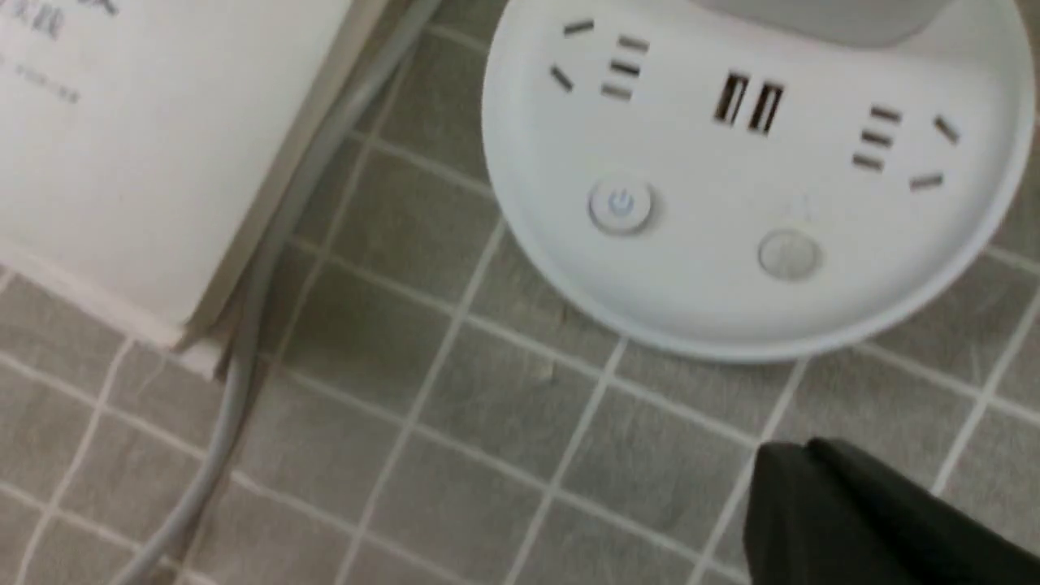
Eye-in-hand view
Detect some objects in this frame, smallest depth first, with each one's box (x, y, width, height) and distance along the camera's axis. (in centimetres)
1. white round power strip: [483, 0, 552, 362], 18.2 cm
2. white book: [0, 0, 386, 348], 19.3 cm
3. gray cable: [111, 0, 330, 585], 20.5 cm

